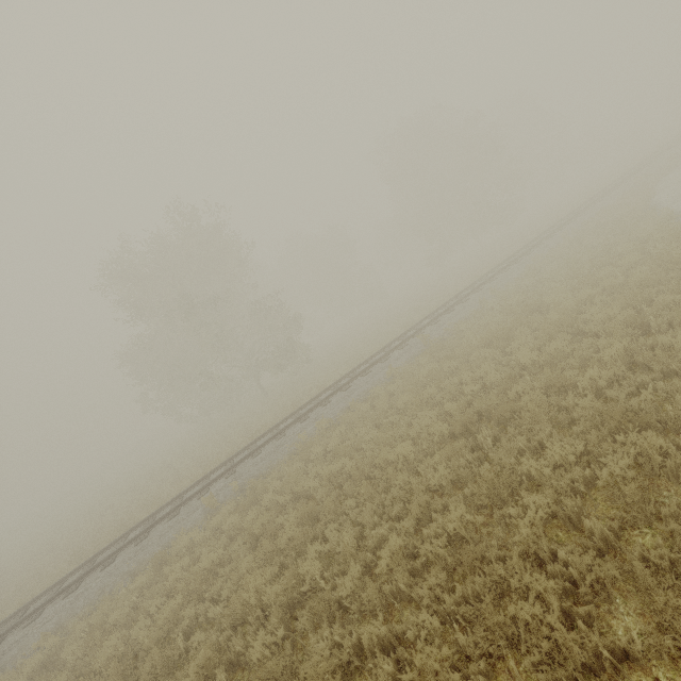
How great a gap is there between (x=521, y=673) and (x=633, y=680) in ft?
3.30

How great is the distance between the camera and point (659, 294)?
28.3ft

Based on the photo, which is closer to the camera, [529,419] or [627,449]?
[627,449]

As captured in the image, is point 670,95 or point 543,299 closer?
point 543,299

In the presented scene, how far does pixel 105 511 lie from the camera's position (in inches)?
947

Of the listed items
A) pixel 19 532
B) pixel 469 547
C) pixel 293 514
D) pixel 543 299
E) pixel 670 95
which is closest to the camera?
pixel 469 547

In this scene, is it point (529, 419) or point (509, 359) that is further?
point (509, 359)

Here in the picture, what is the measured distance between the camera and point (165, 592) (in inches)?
352

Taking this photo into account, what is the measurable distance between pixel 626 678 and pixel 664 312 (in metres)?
7.55

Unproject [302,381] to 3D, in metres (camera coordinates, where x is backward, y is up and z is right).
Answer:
(-27.78, -3.34, -3.08)

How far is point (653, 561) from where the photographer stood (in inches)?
148

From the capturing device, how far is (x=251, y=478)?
1276cm

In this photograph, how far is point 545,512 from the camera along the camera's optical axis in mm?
4836

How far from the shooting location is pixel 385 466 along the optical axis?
27.3 ft

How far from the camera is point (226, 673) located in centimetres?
563

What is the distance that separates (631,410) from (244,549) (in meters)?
9.04

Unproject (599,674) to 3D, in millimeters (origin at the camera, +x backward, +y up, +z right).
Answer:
(-3277, -3211, 2494)

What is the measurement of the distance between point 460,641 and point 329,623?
227cm

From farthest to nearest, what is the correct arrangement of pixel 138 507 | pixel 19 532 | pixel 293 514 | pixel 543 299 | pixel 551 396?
pixel 19 532 > pixel 138 507 > pixel 543 299 > pixel 293 514 > pixel 551 396

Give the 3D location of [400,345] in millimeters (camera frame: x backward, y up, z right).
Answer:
(-17562, -247, 3101)
